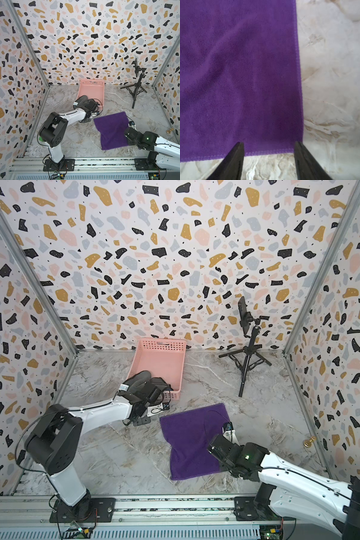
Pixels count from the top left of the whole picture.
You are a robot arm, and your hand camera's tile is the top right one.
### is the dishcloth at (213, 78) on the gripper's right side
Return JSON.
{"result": false}

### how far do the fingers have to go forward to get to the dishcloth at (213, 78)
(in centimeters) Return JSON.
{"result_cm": 7.7}

